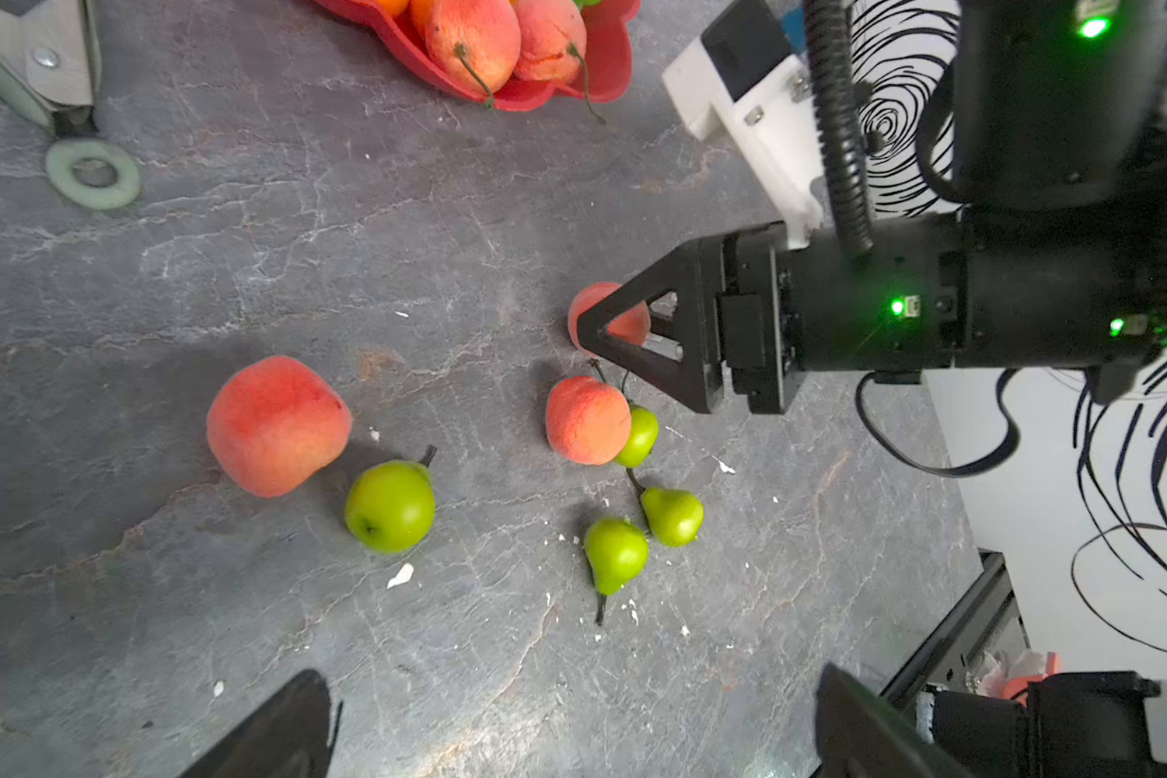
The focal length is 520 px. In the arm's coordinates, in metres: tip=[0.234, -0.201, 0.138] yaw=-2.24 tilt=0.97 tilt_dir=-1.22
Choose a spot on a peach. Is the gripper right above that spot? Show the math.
Peach: at (277, 417)
Going straight down, the gripper lands at: (351, 635)
Error right in the image ≈ -0.040 m
Error up in the image ≈ 0.063 m
Image right, in the arm's axes = (cos(yaw), sin(yaw)) = (cos(-2.24), sin(-2.24)) = (-0.620, -0.784)
Image up, in the arm's axes = (-sin(yaw), cos(yaw)) = (0.784, -0.620)
Move = error right × image right + error up × image up = -0.040 × (-0.620, -0.784) + 0.063 × (0.784, -0.620) = (0.074, -0.008) m
New position = tip + move = (0.234, -0.201) + (0.074, -0.008) = (0.308, -0.209) m
Distance to move = √(0.074² + (-0.008)²) = 0.074 m
Lined up (within 0.02 m)? 0.074 ≥ 0.02, so no
